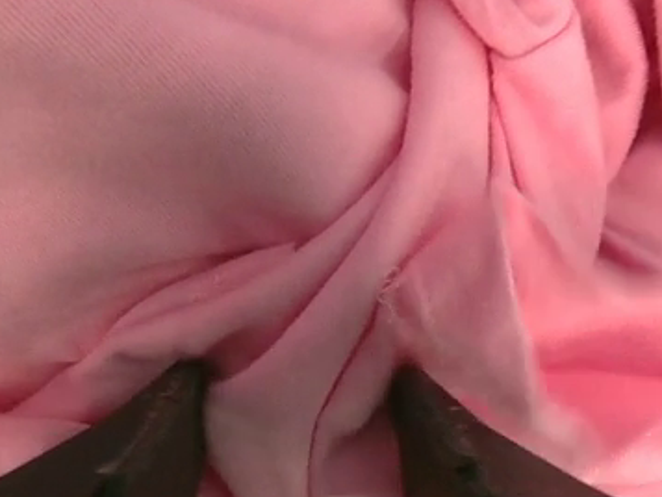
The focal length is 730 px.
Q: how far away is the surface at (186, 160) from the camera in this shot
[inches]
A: 4.3 inches
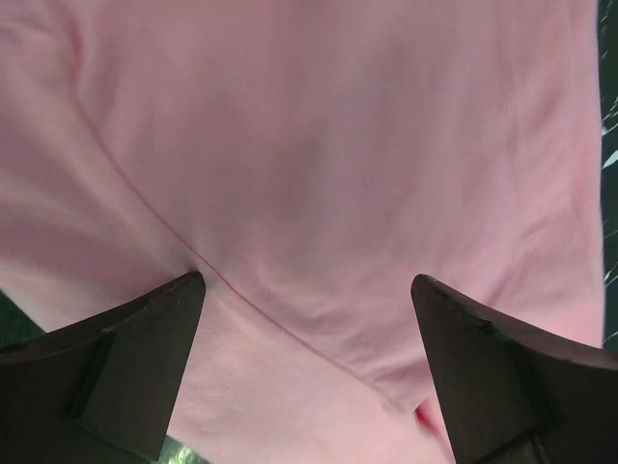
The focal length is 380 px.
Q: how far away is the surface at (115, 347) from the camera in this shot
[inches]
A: 3.4 inches
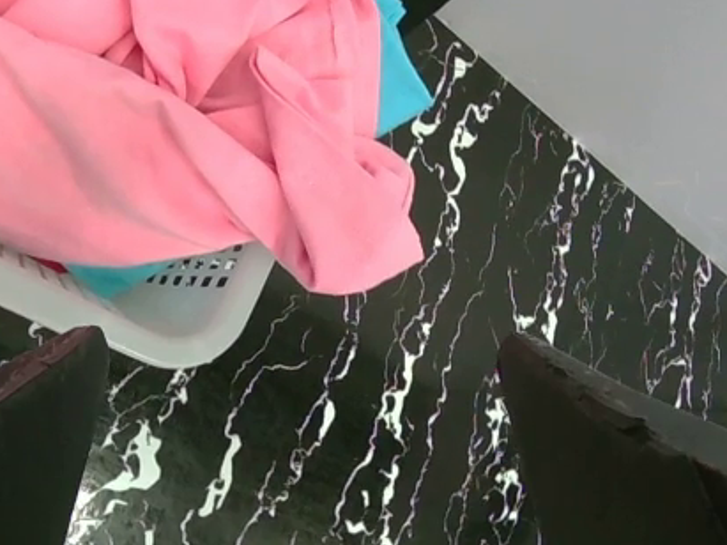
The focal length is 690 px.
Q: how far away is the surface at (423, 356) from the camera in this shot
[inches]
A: 20.8 inches
